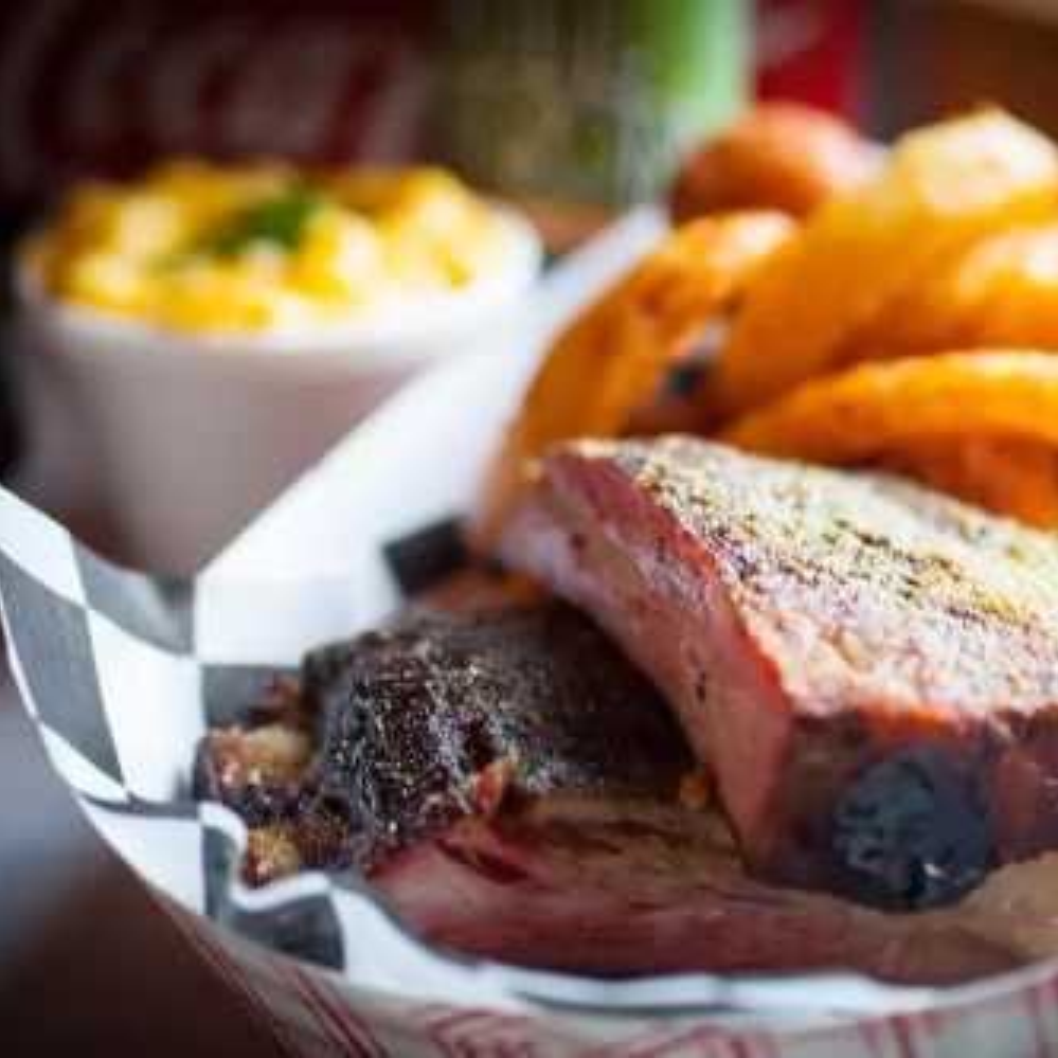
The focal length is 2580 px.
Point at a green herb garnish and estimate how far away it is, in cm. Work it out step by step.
Pixel: (268, 223)
Endpoints: (201, 252), (322, 201)
Span in pixels = sqrt((322 - 201)^2 + (252 - 201)^2) = 131 px
Physical span ≈ 2.3 cm
Depth = focal length * physical span / span in pixels = 2580 * 2.3 / 131 = 45.3 cm
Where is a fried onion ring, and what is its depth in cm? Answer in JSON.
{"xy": [1040, 414], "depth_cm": 36.1}
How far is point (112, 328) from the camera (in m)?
0.430
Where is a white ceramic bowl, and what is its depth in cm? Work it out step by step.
Pixel: (227, 401)
Endpoints: (36, 433), (532, 281)
Span in pixels = sqrt((532 - 36)^2 + (433 - 281)^2) = 519 px
Physical span ≈ 8.9 cm
Depth = focal length * physical span / span in pixels = 2580 * 8.9 / 519 = 44.2 cm
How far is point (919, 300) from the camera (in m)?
0.388
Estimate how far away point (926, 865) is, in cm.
28.7
